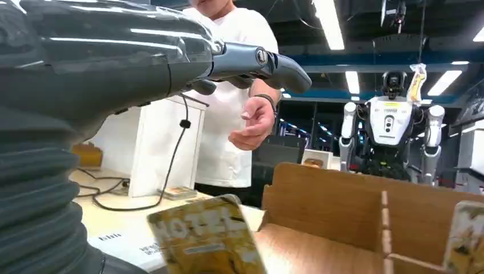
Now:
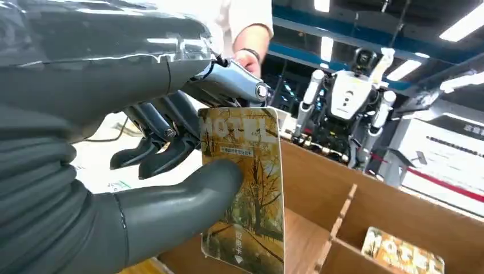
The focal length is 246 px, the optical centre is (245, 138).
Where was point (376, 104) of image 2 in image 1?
[424, 123]
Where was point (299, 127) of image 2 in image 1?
[344, 163]
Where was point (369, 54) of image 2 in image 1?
[399, 75]
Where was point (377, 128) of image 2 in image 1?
[434, 148]
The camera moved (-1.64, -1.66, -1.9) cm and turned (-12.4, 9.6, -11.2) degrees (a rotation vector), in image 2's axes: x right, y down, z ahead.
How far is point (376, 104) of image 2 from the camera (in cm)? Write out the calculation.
Same point in image 1: (424, 123)
Lens distortion: small
With the camera's turn undone = (424, 123) rotated by (12.4, -9.6, 11.2) degrees = (375, 102)
Shift in y = 102 − 104 = -2 px, too small to triangulate
Depth by eye ≈ 195.2 cm
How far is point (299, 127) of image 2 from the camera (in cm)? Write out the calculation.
Same point in image 1: (344, 163)
Lens distortion: small
With the camera's turn undone = (344, 163) rotated by (12.4, -9.6, 11.2) degrees = (297, 124)
Shift in y = 124 − 127 = -3 px, too small to triangulate
Depth by eye ≈ 214.2 cm
